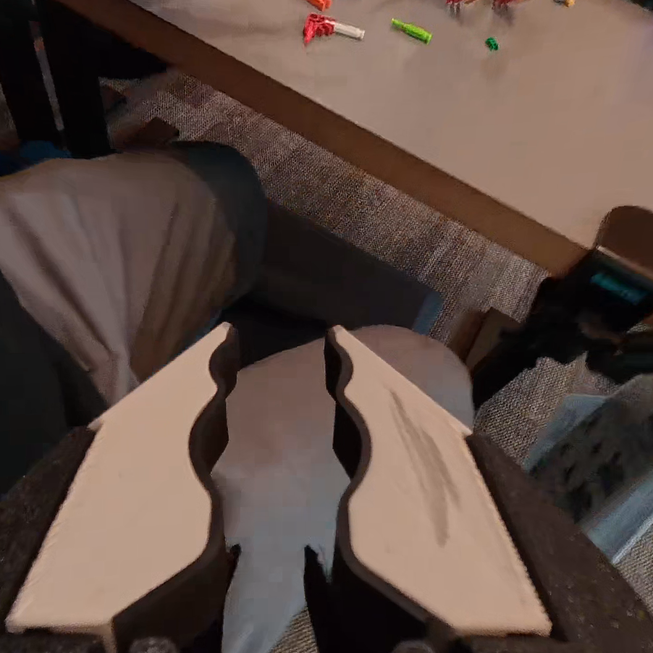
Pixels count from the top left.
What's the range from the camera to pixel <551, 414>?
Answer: ~118.6 cm
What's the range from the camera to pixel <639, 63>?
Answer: ~54.0 cm
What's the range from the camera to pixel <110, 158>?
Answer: ~46.2 cm
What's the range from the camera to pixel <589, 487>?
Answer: ~65.1 cm
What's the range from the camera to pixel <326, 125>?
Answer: ~40.1 cm
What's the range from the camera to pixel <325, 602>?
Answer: ~32.1 cm
